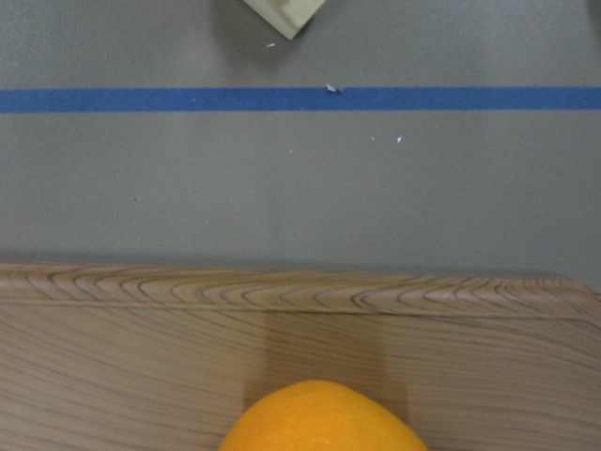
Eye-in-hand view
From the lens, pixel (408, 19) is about 190 mm away.
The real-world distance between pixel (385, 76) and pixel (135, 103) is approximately 107 mm.
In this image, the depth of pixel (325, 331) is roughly 168 mm.
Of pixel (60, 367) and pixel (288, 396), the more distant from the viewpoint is pixel (60, 367).
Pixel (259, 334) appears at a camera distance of 167 mm.
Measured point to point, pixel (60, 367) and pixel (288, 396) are 91 mm apart.
